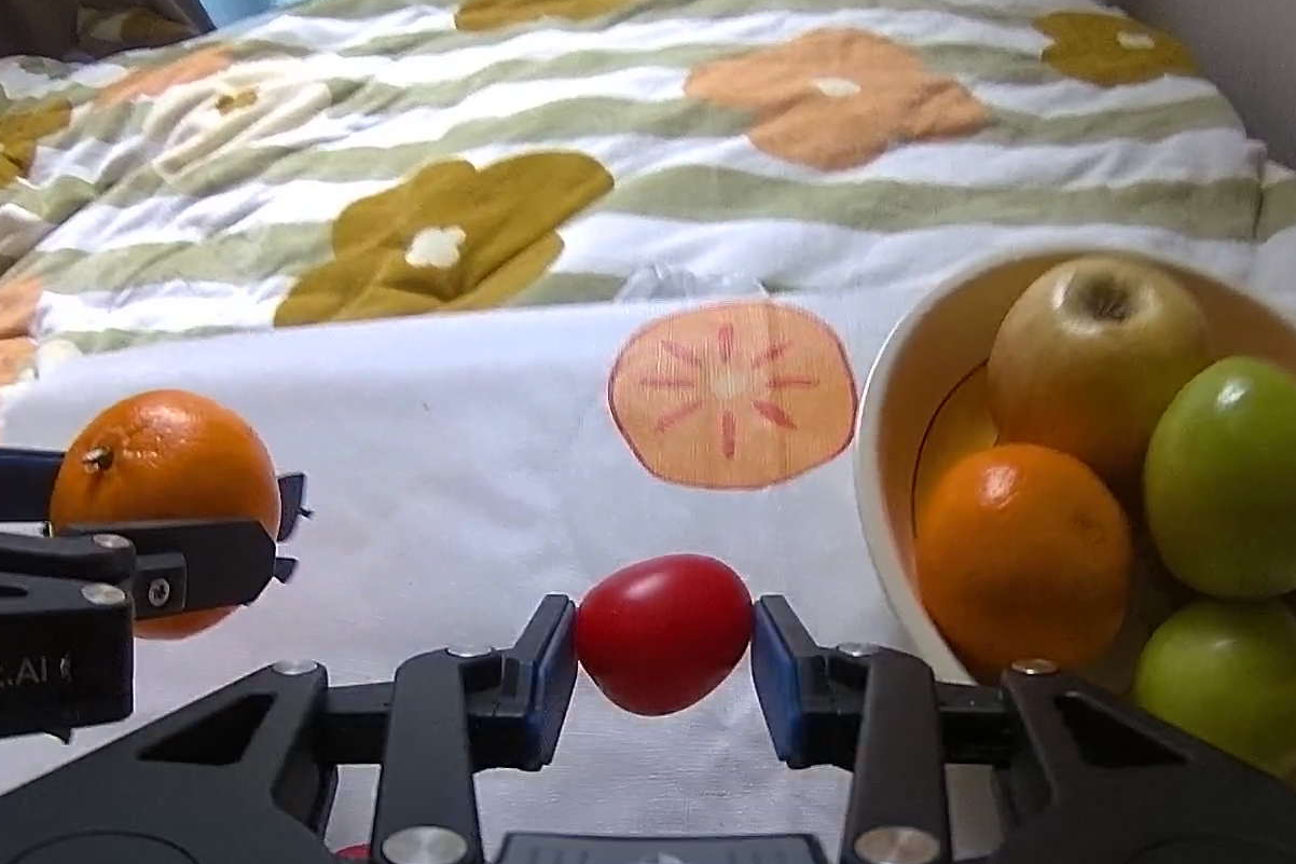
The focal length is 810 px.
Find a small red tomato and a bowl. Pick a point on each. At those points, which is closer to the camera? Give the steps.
Small red tomato: pixel (661, 630), depth ≈ 12.7 cm
Bowl: pixel (925, 397), depth ≈ 23.2 cm
Compare the depths: 12.7 < 23.2
Answer: small red tomato
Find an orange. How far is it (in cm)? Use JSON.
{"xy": [164, 455], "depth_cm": 14.8}
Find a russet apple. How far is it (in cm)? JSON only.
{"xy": [1105, 338], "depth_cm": 18.5}
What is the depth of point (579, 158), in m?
0.684
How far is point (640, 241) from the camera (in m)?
0.592
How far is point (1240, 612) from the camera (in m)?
0.144
